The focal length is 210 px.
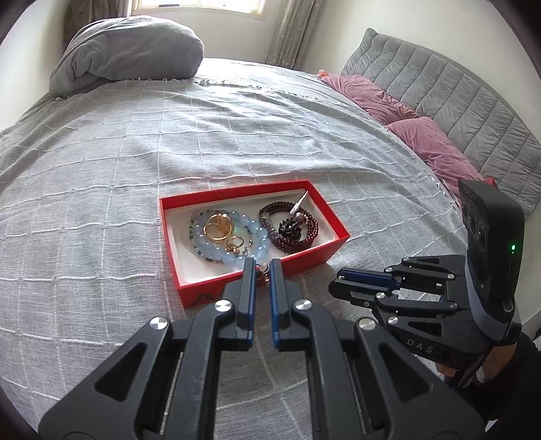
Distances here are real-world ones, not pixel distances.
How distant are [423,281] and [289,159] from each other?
0.302 meters

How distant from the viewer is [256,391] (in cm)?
13.4

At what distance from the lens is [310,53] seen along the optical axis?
185.6cm

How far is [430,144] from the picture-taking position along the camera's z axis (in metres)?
0.687

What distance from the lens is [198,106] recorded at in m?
0.448

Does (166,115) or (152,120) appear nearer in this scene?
(152,120)

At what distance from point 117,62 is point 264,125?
1.737ft

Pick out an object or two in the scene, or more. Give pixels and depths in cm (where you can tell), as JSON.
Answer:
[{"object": "grey padded headboard", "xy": [456, 101]}, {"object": "grey folded quilt", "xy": [128, 50]}, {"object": "grey checked bedspread", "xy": [101, 202], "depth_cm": 21.5}, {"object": "pale blue bead bracelet", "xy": [260, 233]}, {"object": "red box", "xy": [314, 252], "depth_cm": 18.9}, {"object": "dark red bead bracelet", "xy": [304, 233]}]

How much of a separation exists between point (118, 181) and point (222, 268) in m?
0.210

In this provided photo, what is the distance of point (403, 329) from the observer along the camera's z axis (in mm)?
90

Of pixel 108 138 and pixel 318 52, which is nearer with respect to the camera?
pixel 108 138

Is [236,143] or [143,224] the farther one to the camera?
[236,143]

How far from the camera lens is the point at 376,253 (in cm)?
27.8

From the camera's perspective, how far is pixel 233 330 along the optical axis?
0.070 m

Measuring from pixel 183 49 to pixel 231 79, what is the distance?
242 millimetres

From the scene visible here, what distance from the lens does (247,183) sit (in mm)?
300

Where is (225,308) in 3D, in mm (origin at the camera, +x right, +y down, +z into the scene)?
(-14, 38, 76)

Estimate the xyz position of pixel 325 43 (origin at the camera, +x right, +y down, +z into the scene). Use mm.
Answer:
(695, -1854, 1632)
